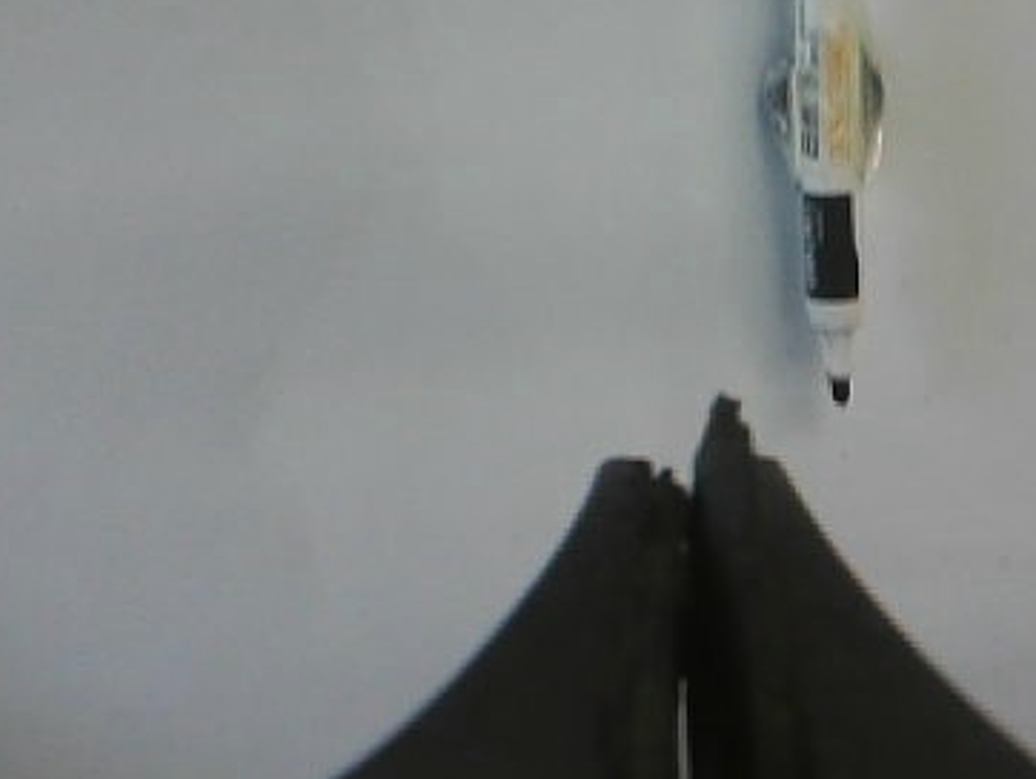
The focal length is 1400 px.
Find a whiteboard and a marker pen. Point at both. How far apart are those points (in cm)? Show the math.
Whiteboard: at (284, 18), depth: about 35.0 cm
Marker pen: at (825, 95), depth: about 33.4 cm
Difference across the image: about 13.5 cm
Depth difference = 35.0 - 33.4 = 1.6 cm
Straight-line distance = sqrt(difference across the image^2 + depth difference^2) = sqrt(13.5^2 + 1.6^2) = 13.6 cm
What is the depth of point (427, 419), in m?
0.377
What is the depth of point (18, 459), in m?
0.380
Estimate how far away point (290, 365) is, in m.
0.373
